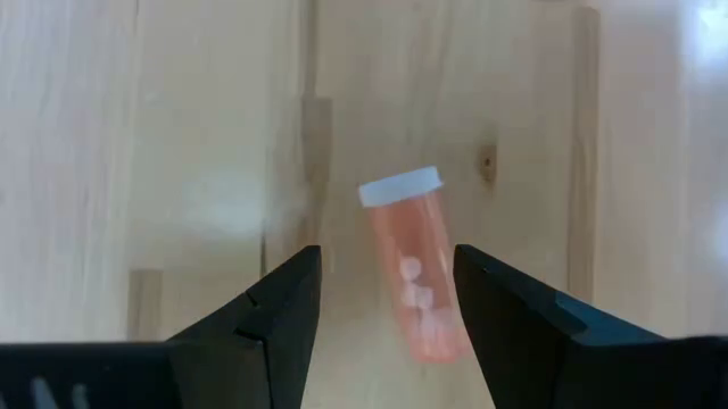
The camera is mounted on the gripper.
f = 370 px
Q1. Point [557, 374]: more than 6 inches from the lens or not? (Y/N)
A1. N

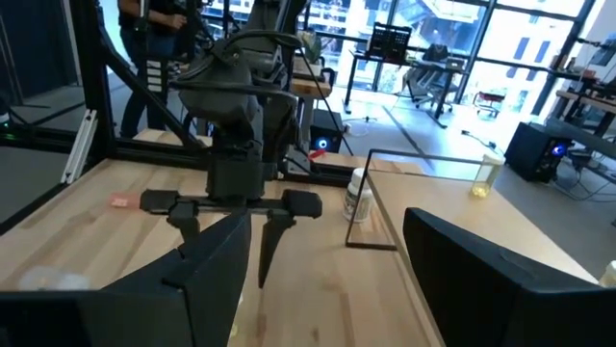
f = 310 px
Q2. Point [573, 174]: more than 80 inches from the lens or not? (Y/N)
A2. Y

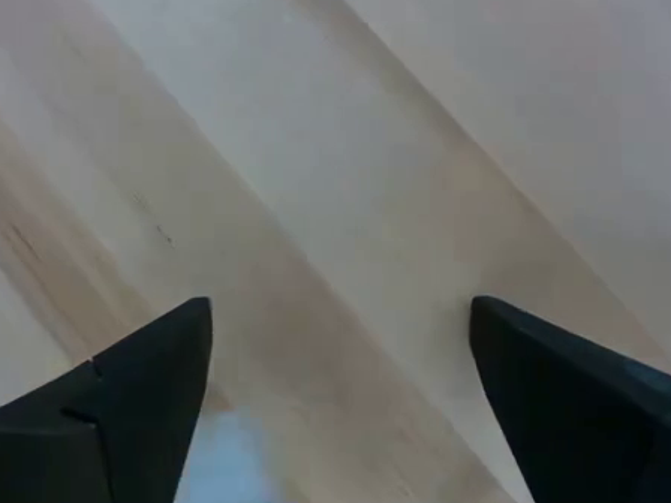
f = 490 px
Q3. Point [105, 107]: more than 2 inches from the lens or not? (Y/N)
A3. Y

